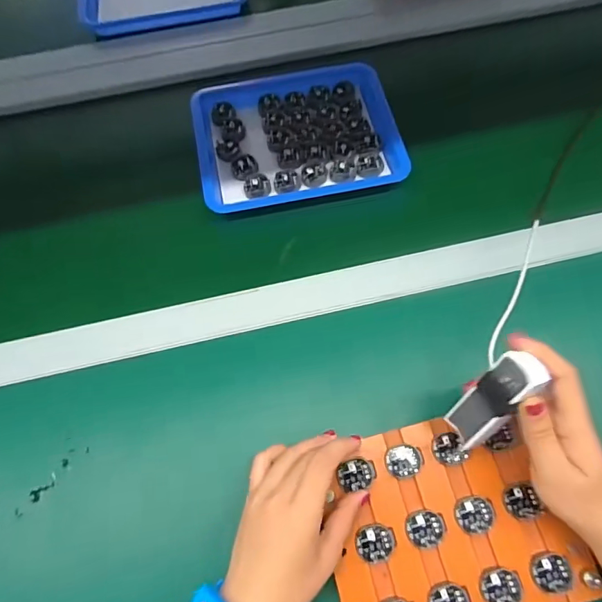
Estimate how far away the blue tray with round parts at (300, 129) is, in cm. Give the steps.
Edges: (197, 155), (395, 119)
Physical span: about 22.7 cm
Span in the image = sqrt((395 - 197)^2 + (155 - 119)^2) = 201 px
Focal length: about 450 px
Distance = focal length * physical span / span in the image = 450 * 22.7 / 201 = 50.8 cm
